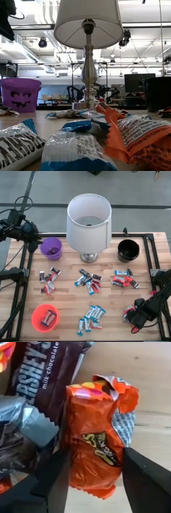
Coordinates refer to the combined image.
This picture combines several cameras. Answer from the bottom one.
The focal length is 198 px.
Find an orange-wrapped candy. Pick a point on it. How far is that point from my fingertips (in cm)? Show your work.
Where the fingertips would meet: at (100, 459), depth ≈ 10.9 cm
Orange-wrapped candy: at (97, 448), depth ≈ 9.4 cm
Ahead = object depth − fingertip depth = 9.4 − 10.9 = -1.5 cm
Right of the fingertips ≈ -0.3 cm
Down from the fingertips ≈ -0.8 cm
Straight-line distance = √(ahead² + right² + down²) = √((-1.5)² + (-0.3)² + (-0.8)²) = 1.7 cm
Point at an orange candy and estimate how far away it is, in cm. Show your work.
Pixel: (75, 468)
Edge pixels: (83, 491), (105, 377)
Apparent size = √((105 − 83)² + (491 − 377)²) = 116 px
Real size ≈ 5.9 cm
Distance = focal length × real size / apparent size = 198 × 5.9 / 116 = 10.1 cm
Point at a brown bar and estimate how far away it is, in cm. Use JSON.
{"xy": [46, 359], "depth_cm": 7.5}
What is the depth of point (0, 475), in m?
0.09
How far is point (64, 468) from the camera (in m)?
0.09
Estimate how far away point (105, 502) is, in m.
0.14
